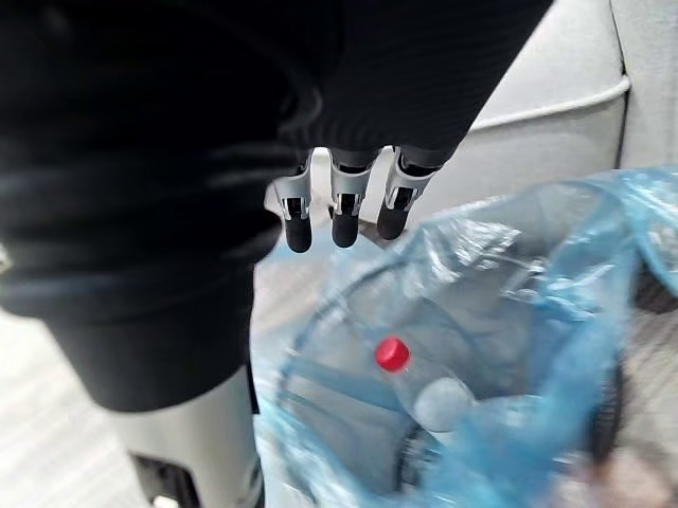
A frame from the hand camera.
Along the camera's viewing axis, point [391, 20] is 4.9 cm out.
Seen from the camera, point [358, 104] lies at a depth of 6.5 cm.
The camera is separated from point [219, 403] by 6.1 cm.
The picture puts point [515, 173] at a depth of 30.6 cm.
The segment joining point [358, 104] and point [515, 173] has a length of 30.3 cm.
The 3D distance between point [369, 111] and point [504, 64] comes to 2.7 cm.
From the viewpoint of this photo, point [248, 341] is 6.8 cm away.
